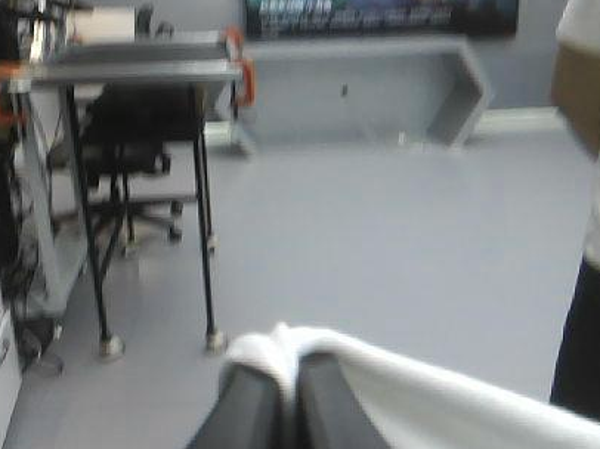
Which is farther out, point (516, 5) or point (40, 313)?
point (516, 5)
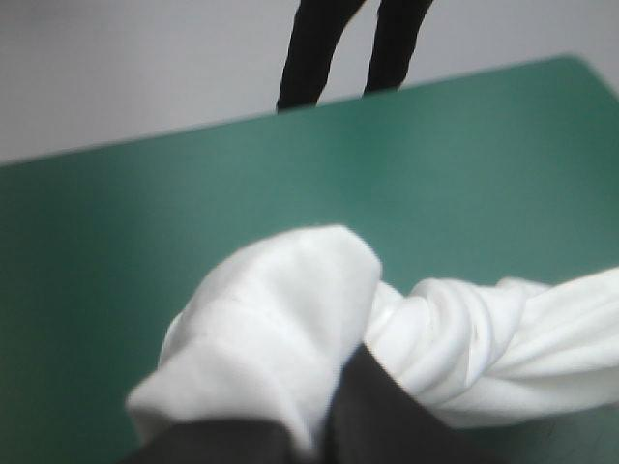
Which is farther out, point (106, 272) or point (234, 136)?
point (234, 136)
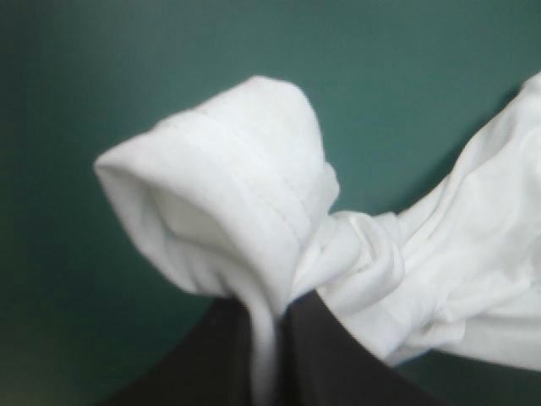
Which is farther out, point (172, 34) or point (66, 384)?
point (172, 34)
